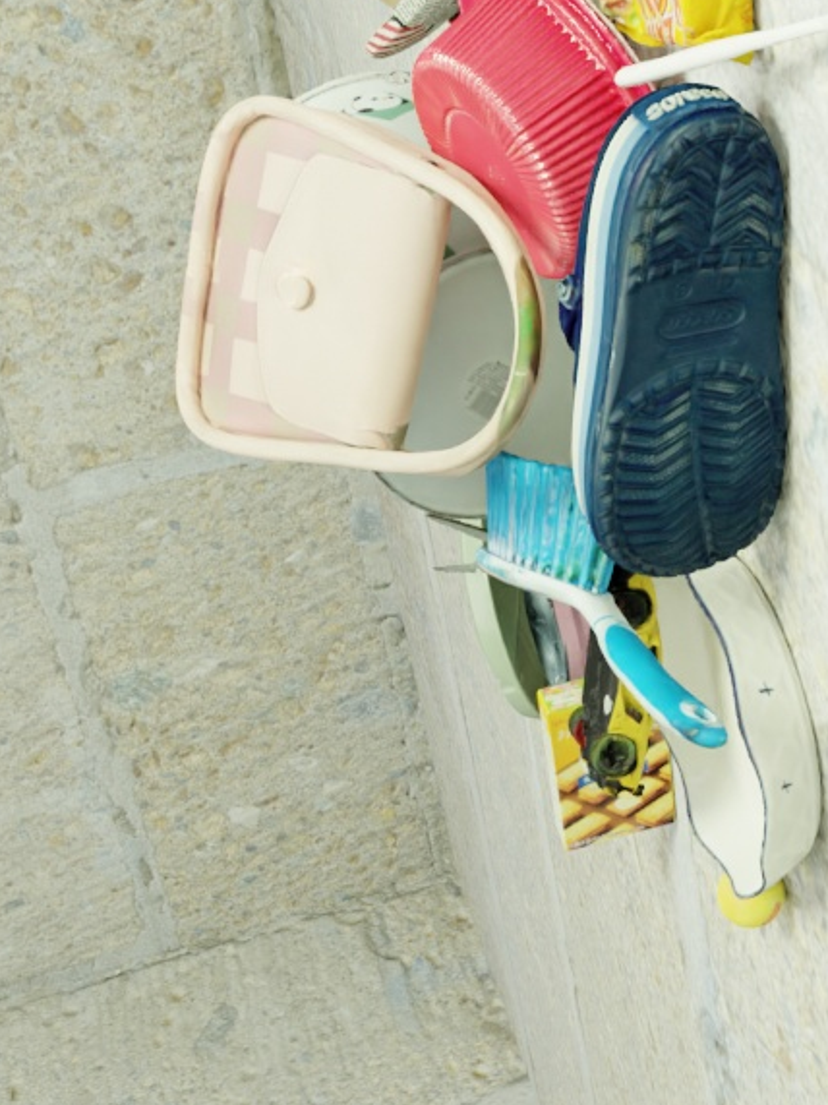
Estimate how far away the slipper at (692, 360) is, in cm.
81.5
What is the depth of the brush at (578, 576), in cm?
93.4
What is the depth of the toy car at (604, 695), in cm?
101.6
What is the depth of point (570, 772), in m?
1.270
